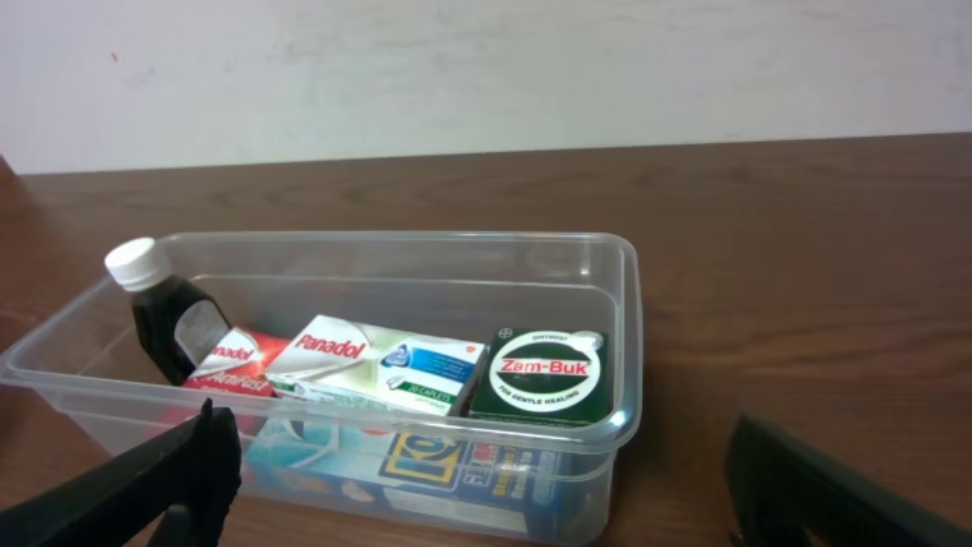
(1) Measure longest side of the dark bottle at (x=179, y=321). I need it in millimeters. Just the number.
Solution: 84
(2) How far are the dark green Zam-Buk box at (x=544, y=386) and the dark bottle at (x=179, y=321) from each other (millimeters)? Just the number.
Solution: 236
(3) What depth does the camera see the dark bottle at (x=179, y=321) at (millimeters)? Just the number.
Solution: 313
